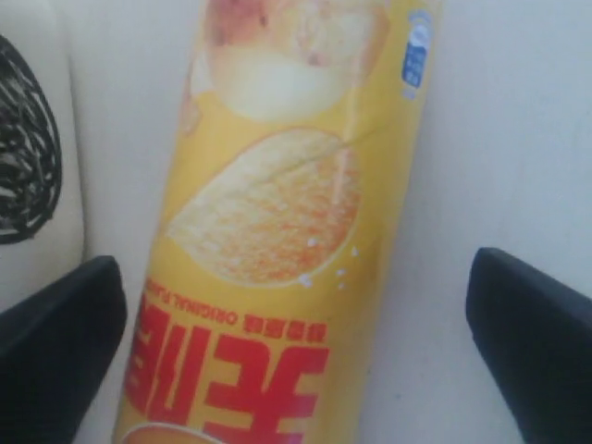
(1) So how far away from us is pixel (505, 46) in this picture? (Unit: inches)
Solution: 5.9 in
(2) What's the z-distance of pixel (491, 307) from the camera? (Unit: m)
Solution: 0.097 m
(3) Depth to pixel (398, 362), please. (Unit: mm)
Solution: 155 mm
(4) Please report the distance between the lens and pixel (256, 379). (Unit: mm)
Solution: 101 mm
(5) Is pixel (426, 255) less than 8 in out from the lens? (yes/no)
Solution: Yes
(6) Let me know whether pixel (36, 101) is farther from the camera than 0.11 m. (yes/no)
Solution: Yes
